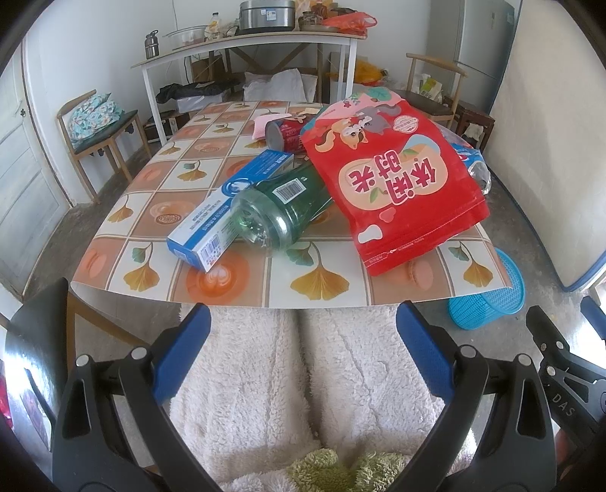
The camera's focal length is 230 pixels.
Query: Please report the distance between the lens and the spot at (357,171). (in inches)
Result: 8.3 inches
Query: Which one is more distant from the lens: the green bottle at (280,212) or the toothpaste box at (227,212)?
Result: The toothpaste box
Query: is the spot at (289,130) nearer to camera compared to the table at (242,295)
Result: No
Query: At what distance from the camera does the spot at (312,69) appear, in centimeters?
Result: 148.8 centimeters
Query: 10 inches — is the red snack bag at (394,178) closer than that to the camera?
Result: Yes
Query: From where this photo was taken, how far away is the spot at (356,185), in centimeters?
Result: 20.8 centimeters
